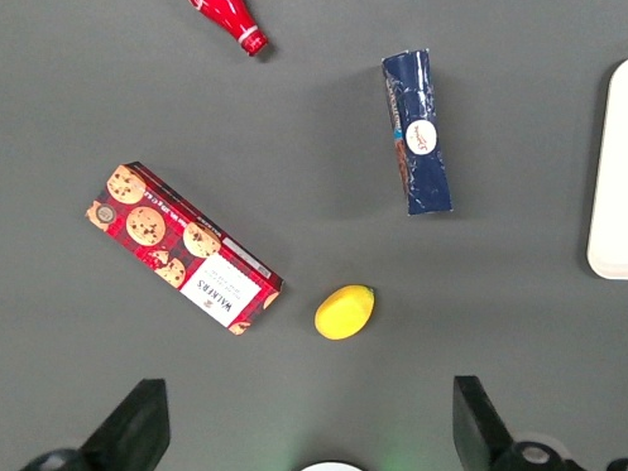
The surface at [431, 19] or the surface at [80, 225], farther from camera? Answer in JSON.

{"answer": "surface at [80, 225]"}

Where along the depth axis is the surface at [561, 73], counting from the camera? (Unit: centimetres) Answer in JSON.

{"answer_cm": 50}

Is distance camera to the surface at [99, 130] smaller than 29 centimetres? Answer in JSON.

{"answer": false}

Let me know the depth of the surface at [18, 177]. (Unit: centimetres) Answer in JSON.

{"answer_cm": 58}

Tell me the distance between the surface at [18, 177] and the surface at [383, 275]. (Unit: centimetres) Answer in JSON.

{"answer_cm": 44}

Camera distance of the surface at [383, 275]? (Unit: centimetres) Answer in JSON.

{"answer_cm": 59}

